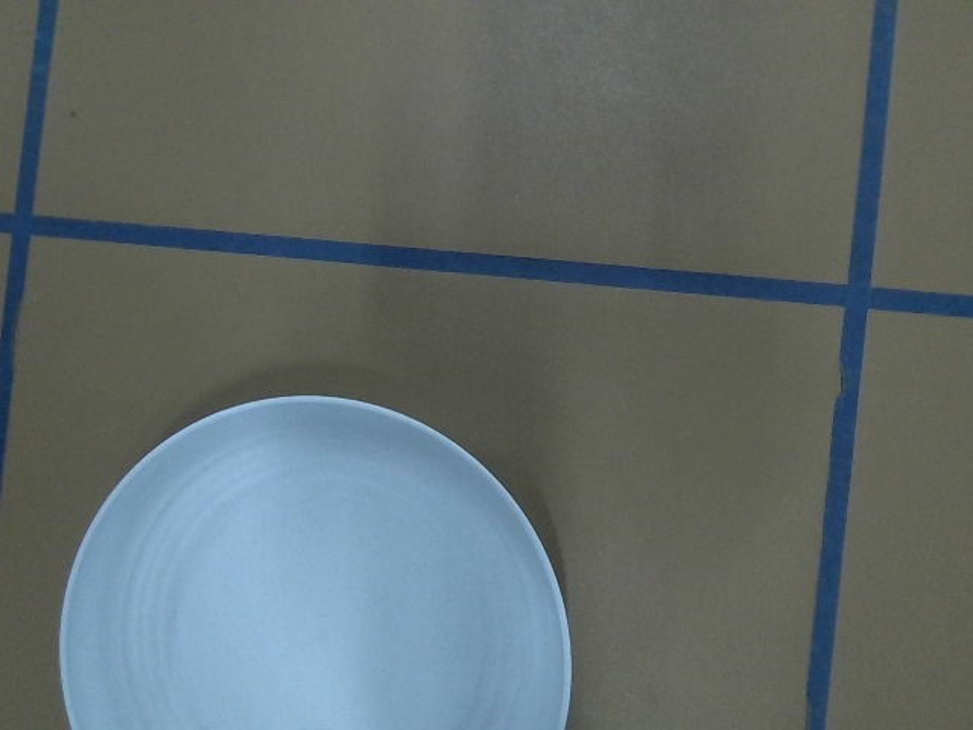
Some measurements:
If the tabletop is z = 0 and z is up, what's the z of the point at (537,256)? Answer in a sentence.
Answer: It's 0.0 inches up.
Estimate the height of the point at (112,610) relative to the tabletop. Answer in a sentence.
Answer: Its height is 0.7 inches.
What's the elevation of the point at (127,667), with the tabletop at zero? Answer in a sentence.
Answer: Its height is 0.6 inches.
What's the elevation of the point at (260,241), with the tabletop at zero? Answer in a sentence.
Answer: It's 0.0 inches up.
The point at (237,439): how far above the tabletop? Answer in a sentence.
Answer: Its height is 0.7 inches.
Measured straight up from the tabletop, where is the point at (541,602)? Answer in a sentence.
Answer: It's 0.7 inches up.
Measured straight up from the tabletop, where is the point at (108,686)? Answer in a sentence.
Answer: It's 0.8 inches up.
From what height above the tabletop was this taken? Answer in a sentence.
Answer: The camera is at 13.1 inches.
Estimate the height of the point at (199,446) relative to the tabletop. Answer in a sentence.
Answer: It's 0.8 inches up.
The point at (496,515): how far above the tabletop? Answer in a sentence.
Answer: It's 0.7 inches up.
